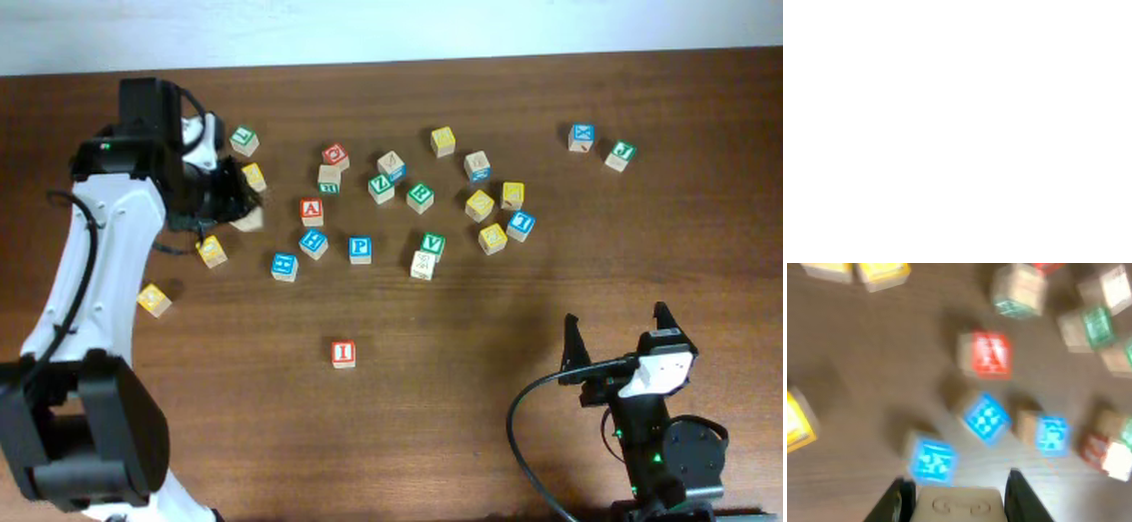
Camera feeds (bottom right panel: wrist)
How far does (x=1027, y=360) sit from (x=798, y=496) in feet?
0.764

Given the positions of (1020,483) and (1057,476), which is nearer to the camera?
(1020,483)

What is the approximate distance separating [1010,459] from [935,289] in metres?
0.177

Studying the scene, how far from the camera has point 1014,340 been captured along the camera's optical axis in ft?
0.863

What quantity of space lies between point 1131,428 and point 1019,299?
187mm

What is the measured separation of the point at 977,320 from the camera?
0.247 m

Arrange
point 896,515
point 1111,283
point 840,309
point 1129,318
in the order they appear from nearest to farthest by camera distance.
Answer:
point 896,515
point 840,309
point 1111,283
point 1129,318

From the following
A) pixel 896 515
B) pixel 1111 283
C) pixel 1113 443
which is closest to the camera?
pixel 896 515

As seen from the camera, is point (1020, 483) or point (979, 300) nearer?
point (1020, 483)

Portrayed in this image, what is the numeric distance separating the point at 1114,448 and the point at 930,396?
0.201 m

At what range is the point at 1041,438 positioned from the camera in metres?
0.252

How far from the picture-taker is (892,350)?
0.224m

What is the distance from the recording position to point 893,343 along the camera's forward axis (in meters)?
0.223

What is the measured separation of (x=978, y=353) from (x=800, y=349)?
0.441 ft

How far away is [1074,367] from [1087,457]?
0.102m

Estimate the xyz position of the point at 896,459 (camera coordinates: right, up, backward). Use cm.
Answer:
(-5.5, -5.8, -23.7)

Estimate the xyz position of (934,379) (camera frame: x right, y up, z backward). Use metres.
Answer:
(-0.022, 0.011, -0.239)

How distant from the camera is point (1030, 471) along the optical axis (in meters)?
0.291

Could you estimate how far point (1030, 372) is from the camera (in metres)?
0.274

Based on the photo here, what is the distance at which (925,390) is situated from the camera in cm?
23.8

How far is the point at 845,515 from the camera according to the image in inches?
8.96

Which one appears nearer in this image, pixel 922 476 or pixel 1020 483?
pixel 1020 483

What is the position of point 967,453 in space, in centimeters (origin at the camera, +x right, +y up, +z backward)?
(0.7, -5.8, -26.1)
